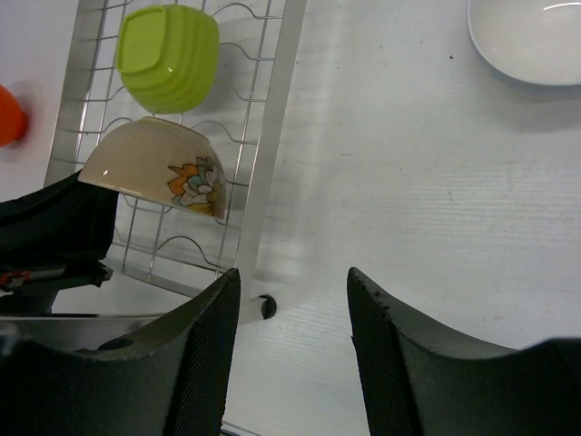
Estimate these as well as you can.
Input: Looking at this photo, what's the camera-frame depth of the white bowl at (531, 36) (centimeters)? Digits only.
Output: 26.5
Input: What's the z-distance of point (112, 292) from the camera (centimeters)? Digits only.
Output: 44.6
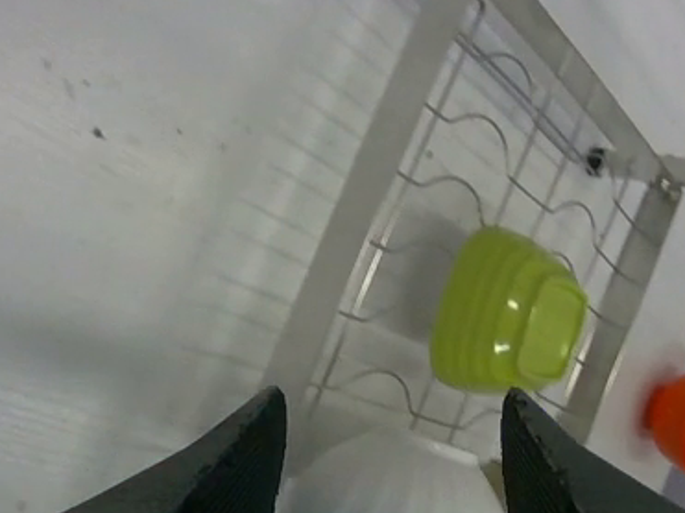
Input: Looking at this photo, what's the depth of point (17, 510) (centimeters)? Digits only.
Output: 32.5
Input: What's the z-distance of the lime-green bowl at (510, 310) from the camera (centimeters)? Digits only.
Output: 38.4
